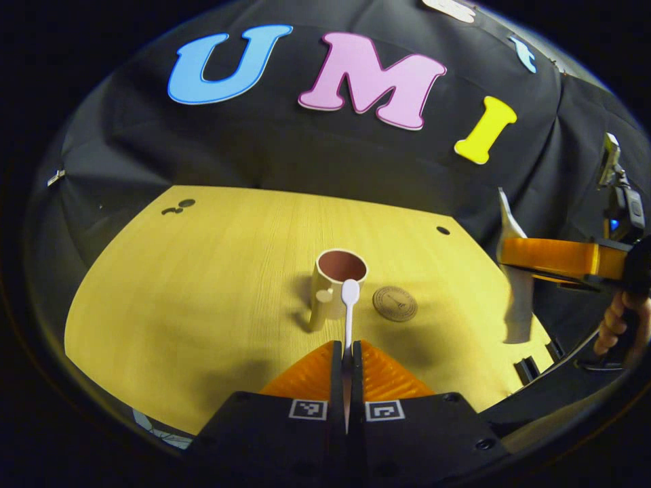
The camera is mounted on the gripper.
Q1. I'd like the distance from the camera to the cup at (336, 283). In cm, please.
A1. Around 27.4 cm.

Q2. i need the depth for the wooden desktop at (201, 271)
In cm, please.
A2. Around 36.3 cm.

Q3. what is distance of point (405, 403) to the camera
In cm, please.
A3. Around 5.7 cm.

Q4. Okay, how far behind point (319, 242) does point (447, 192) sit in cm?
A4. Around 17.1 cm.

Q5. Distance from the cup at (336, 283) to point (447, 240) in cm?
A5. Around 51.3 cm.

Q6. What's farther from the viewpoint: point (355, 90) or point (363, 160)?
A6. Point (363, 160).

Q7. How far is point (447, 240) from where the picture was taken in cm?
A7. Around 61.5 cm.

